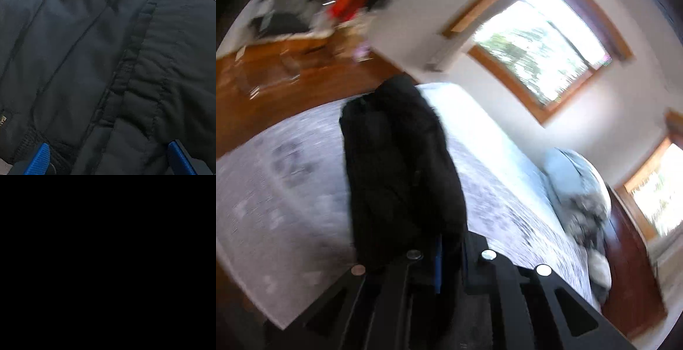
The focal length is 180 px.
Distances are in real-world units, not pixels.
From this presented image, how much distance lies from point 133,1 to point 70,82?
0.104 meters

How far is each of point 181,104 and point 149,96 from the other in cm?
2.2

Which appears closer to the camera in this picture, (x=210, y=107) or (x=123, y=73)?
(x=210, y=107)

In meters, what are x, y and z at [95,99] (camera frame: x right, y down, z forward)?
(-0.009, 0.009, 0.132)

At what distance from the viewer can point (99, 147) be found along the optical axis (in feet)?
0.374

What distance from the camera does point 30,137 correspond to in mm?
128

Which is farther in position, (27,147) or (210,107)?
(27,147)

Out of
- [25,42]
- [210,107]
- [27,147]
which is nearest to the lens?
[210,107]

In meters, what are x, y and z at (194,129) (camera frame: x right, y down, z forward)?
(0.057, 0.027, 0.106)

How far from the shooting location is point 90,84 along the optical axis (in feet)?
0.448

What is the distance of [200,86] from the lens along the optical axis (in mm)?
113

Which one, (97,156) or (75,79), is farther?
(75,79)

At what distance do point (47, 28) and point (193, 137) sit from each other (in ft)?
0.503

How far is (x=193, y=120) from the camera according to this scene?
0.108m

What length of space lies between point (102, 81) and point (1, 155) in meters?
0.110

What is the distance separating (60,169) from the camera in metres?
0.119

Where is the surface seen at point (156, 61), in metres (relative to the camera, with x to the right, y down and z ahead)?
(0.034, -0.019, 0.125)

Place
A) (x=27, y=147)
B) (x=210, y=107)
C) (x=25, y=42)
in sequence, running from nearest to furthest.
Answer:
(x=210, y=107), (x=27, y=147), (x=25, y=42)

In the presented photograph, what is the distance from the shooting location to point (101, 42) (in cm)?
15.2

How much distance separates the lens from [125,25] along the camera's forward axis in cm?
15.6

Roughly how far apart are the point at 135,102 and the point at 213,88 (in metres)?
0.057

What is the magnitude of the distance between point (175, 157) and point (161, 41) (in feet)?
0.274

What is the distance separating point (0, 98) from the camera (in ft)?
0.459
